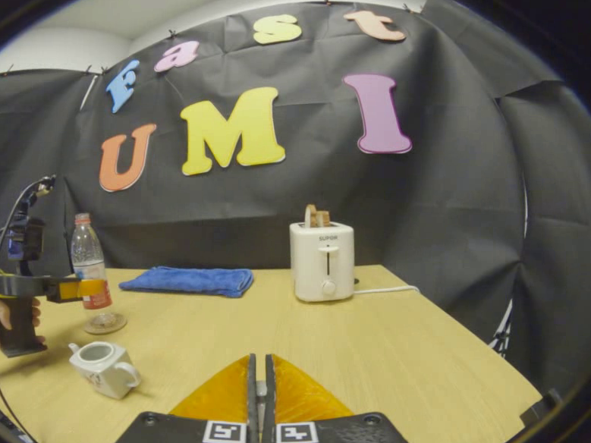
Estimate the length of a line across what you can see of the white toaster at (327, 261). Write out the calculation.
Physical span ≈ 12.6 cm
Edge pixels: (291, 262), (354, 261)
Apparent span = √((354 − 291)² + (262 − 261)²) = 63 px
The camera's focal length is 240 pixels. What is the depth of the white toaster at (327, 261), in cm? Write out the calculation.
Depth = focal length × physical span ÷ apparent span = 240 × 12.6 ÷ 63 = 48.0 cm
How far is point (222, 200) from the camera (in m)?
0.728
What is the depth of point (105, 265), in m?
0.916
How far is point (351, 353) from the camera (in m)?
0.283
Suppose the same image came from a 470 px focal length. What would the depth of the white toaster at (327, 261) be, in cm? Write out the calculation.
Depth = focal length × physical span ÷ apparent span = 470 × 12.6 ÷ 63 = 94.0 cm
